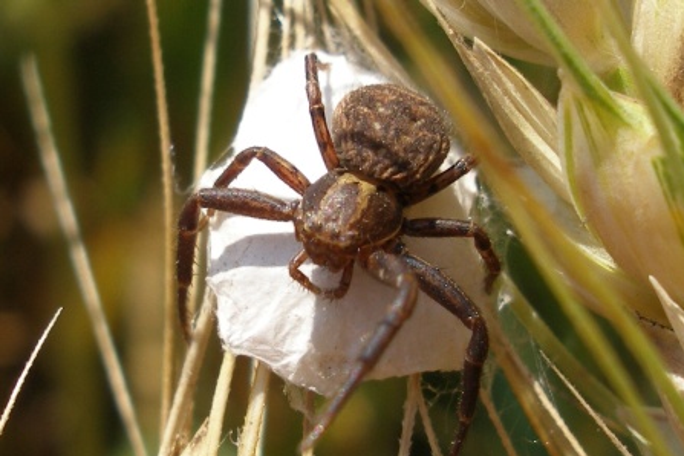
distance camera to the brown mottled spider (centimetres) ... 7.7
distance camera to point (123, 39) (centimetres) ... 9.5
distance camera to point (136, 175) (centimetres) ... 9.2
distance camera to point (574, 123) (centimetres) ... 5.8
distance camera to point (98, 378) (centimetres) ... 8.9
